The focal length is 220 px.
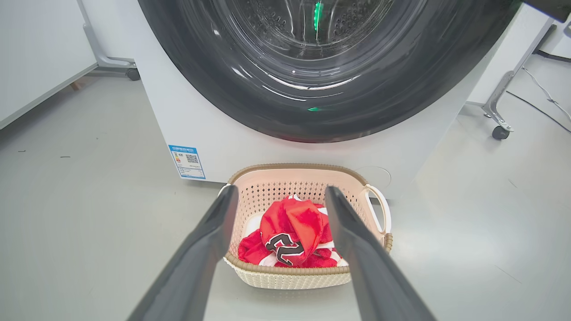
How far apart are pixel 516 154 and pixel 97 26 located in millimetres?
1629

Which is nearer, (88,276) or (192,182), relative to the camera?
(88,276)

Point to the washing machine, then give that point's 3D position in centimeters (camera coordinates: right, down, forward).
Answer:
[174, 120], at (-22.2, -9.8, 43.6)

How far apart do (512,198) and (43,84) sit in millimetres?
1512

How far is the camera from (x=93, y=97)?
749mm

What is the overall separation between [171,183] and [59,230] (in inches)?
8.25

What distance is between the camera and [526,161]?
0.748 m

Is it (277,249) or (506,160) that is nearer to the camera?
(277,249)

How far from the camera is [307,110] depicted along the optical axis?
36.6cm

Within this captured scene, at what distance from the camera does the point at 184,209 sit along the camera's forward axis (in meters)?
0.464

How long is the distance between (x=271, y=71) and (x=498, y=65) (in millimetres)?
1034

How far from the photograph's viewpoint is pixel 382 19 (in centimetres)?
31.0

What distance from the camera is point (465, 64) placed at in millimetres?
292

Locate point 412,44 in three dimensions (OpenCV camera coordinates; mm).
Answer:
(176, -174, 299)

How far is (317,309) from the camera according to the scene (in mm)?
387

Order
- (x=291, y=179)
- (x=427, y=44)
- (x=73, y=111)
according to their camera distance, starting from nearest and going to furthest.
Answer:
1. (x=427, y=44)
2. (x=291, y=179)
3. (x=73, y=111)

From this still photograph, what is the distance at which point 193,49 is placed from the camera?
32.8 cm

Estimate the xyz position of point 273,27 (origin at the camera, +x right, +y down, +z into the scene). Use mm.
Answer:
(-19, -224, 343)
